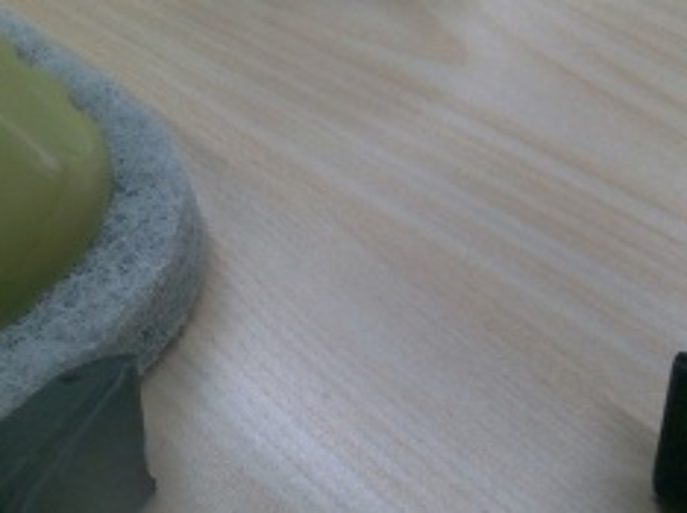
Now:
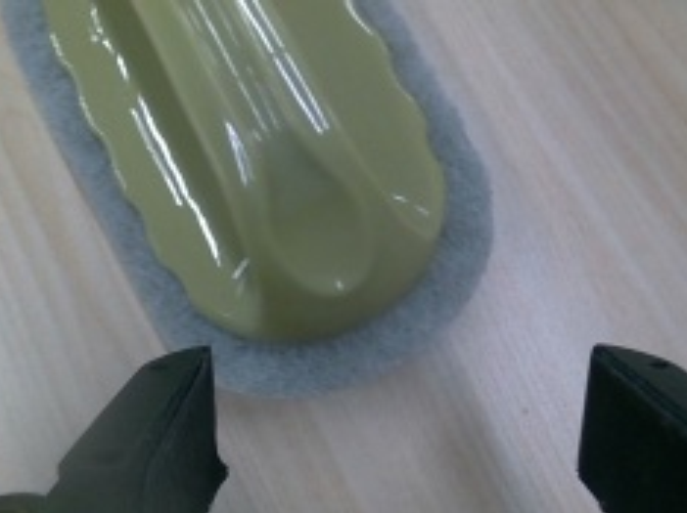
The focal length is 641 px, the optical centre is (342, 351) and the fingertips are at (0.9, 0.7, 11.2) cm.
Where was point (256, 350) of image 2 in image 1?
out of view
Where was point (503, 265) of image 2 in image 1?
[239, 247]
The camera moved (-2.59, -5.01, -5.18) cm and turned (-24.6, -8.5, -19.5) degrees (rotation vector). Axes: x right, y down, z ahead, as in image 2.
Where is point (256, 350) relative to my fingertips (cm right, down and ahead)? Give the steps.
Match in image 1: out of view, so can't triangulate
Depth by eye ≈ 14.2 cm
Right of the camera = (x - centre x) × depth / focal length = (256 - 342) × 14.2 / 641 = -1.9 cm
Down from the camera = (y - centre y) × depth / focal length = (350 - 351) × 14.2 / 641 = 0.0 cm
Offset = (right, down, depth) - fingertips = (-1.9, 0.0, 14.2) - (0.9, 0.7, 11.2) = (-2.8, -0.7, 3.0) cm
Between the fingers? no
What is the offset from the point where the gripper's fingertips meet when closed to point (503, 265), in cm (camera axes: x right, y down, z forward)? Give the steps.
Match in image 1: (239, 247)
Lens distortion: small
Corrected for the turn = (239, 247) rotated by (24.6, 8.5, 19.5) degrees = (425, -89)
Parallax in y = -89 - 265 = -354 px
Pixels from centre = -89 - 351 = -440 px
Depth = (focal length × move down - pixels from centre × move ahead) / parallax = (641 × (-5.01) - (-440) × (-5.18)) / (-354) = (-3211.41 - 2279.2) / (-354) = -5490.61 / (-354) = 15.5 cm
Right of the camera = (x - centre x) × depth / focal length = (503 - 342) × 15.5 / 641 = 3.9 cm
Down from the camera = (y - centre y) × depth / focal length = (265 - 351) × 15.5 / 641 = -2.1 cm
Offset = (right, down, depth) - fingertips = (3.9, -2.1, 15.5) - (0.9, 0.7, 11.2) = (3.0, -2.8, 4.3) cm
Between the fingers? no
